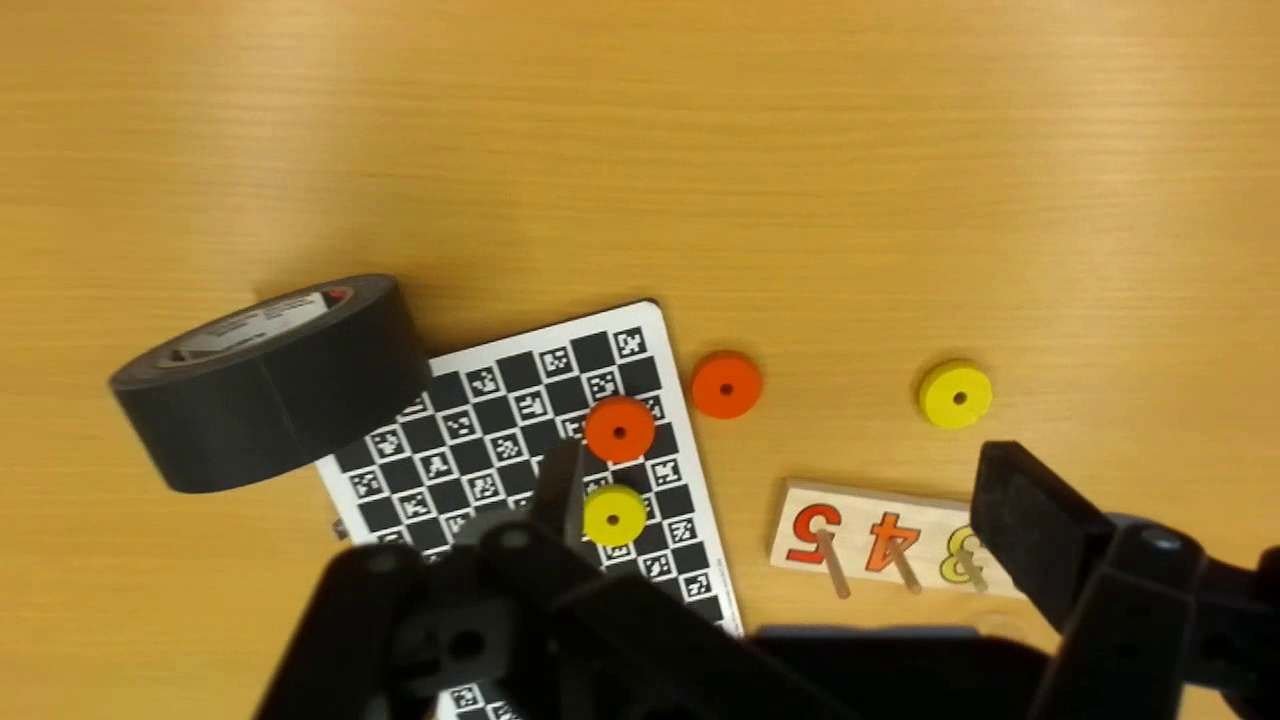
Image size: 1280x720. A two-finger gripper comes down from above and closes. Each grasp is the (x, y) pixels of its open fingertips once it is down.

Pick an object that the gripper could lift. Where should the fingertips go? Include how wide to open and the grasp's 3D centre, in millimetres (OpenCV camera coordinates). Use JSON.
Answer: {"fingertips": [[878, 472], [882, 589]], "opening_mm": 83, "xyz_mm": [140, 99, 431]}

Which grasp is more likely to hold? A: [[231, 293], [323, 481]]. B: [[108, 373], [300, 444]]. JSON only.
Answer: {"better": "A", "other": "finger_hits_object"}

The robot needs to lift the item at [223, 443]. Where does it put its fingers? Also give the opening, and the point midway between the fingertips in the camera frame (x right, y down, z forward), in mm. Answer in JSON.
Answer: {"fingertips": [[177, 328], [321, 464]], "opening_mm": 79, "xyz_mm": [-164, 14, 309]}

